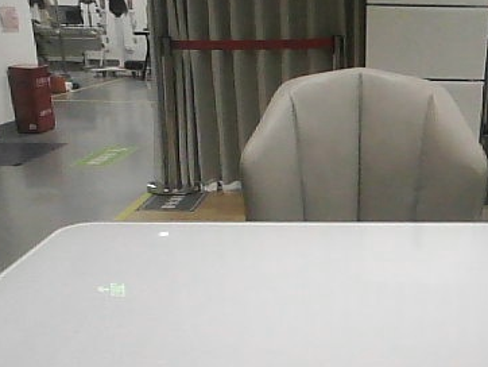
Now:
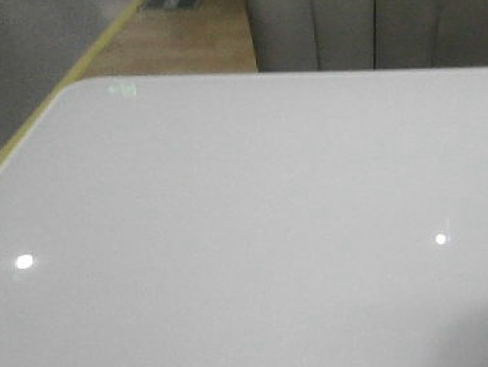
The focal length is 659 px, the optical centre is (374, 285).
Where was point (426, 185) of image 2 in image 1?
[410, 303]
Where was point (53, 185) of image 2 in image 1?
[41, 302]
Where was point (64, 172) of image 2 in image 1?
[53, 291]
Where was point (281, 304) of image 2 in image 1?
out of view
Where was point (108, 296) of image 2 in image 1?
out of view
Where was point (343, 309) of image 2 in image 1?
out of view
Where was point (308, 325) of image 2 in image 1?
out of view
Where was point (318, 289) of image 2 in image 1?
out of view
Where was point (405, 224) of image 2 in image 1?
[389, 333]
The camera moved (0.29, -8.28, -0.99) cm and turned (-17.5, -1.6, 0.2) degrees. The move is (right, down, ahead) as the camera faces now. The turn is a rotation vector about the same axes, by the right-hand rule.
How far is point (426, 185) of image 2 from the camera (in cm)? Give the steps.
Match in image 1: (410, 303)
Lens distortion: small
With the camera's turn undone = (410, 303) rotated by (17.5, 1.6, -0.2) degrees = (430, 96)
Disparity in y = 96 - 185 = -89 px
Pixels from centre = 96 - 285 = -189 px
Depth = (focal length * move down - pixels from centre * move ahead) / disparity = (659 * (-8.28) - (-189) * (-0.99)) / (-89) = (-5456.52 - 187.11) / (-89) = -5643.63 / (-89) = 63.4 cm
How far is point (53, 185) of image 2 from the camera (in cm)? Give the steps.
Match in image 1: (41, 302)
Lens distortion: small
With the camera's turn undone = (41, 302) rotated by (17.5, 1.6, -0.2) degrees = (51, 98)
Disparity in y = 98 - 185 = -87 px
Pixels from centre = 98 - 285 = -187 px
Depth = (focal length * move down - pixels from centre * move ahead) / disparity = (659 * (-8.28) - (-187) * (-0.99)) / (-87) = (-5456.52 - 185.13) / (-87) = -5641.65 / (-87) = 64.8 cm
